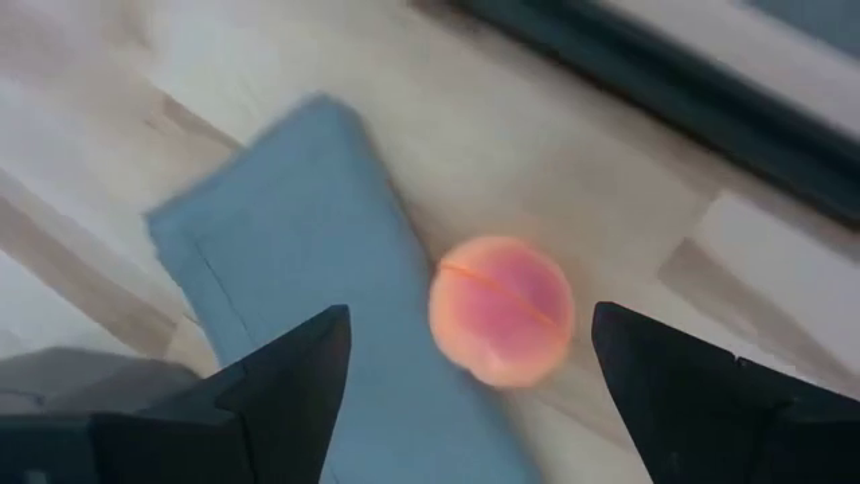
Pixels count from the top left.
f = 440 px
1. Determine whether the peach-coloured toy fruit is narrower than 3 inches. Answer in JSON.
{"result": true}
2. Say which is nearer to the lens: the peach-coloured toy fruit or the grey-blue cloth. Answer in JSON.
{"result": "peach-coloured toy fruit"}
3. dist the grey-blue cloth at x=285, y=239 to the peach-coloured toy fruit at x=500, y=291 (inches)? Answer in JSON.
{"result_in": 3.9}
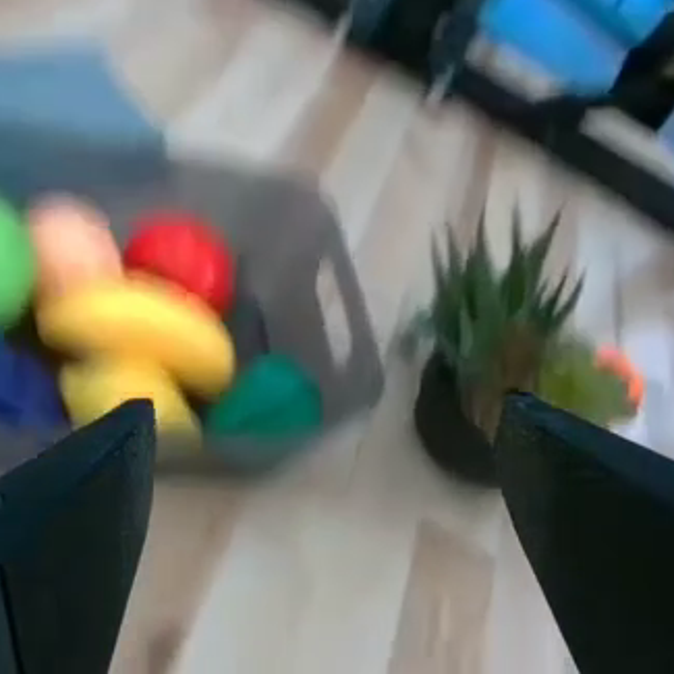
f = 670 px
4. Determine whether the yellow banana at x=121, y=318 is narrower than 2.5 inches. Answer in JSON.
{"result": true}
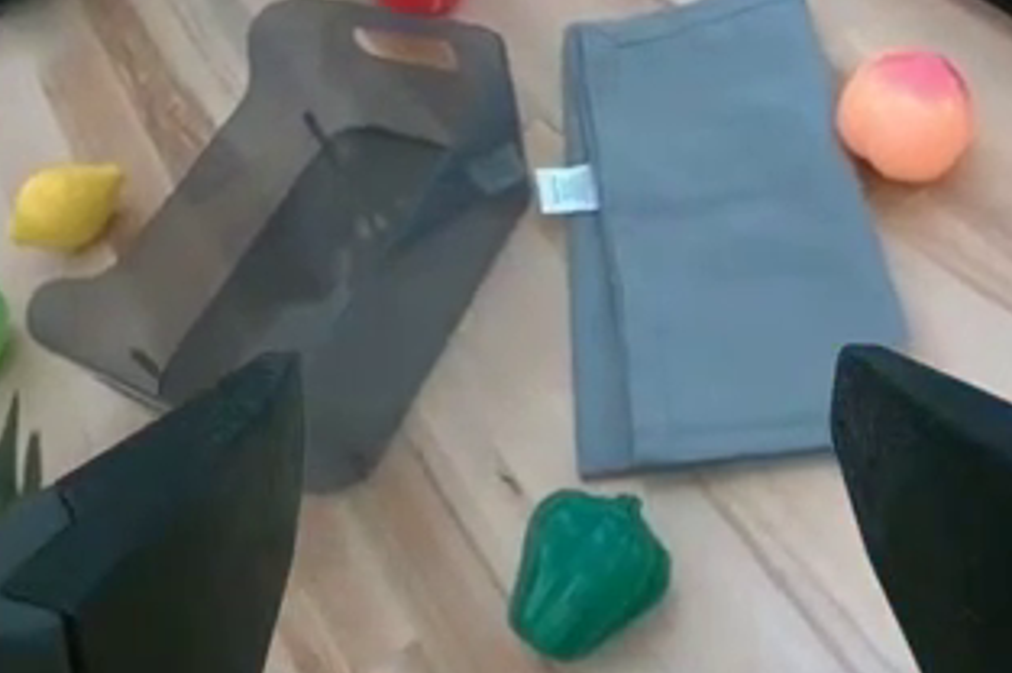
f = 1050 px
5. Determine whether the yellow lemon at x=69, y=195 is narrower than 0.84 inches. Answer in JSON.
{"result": false}
